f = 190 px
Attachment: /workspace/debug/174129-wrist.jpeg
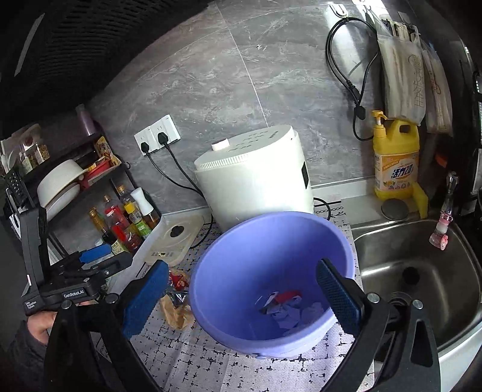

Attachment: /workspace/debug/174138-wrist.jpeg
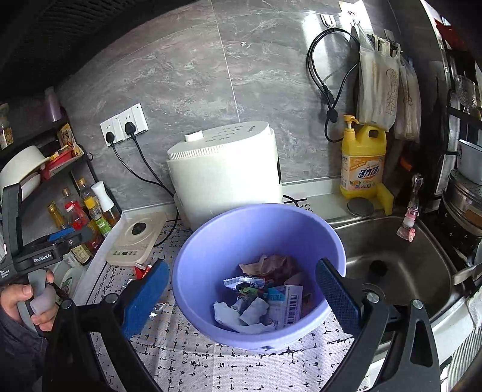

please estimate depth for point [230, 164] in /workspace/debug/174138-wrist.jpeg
It's 26.9 centimeters away.

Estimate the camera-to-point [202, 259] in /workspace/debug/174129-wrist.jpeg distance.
Roughly 24.1 centimeters from the viewpoint.

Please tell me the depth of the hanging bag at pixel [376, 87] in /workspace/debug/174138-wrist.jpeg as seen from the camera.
29.3 centimeters.

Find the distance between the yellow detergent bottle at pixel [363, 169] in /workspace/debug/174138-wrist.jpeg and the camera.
That's 41.2 centimeters.

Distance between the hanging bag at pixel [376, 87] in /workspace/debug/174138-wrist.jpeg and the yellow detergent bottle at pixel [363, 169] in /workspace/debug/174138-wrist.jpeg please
That's roughly 22.8 centimeters.

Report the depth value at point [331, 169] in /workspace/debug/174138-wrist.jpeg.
Point [331, 169] in /workspace/debug/174138-wrist.jpeg sits about 50.6 centimeters away.

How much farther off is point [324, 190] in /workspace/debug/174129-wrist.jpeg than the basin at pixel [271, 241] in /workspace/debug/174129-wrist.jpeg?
It's 21.1 centimeters deeper.

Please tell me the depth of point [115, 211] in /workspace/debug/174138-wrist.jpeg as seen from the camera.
Its depth is about 56.0 centimeters.

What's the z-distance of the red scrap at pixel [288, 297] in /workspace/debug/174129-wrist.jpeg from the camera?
Looks like 30.0 centimeters.

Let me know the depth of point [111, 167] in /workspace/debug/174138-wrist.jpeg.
Roughly 51.6 centimeters from the viewpoint.

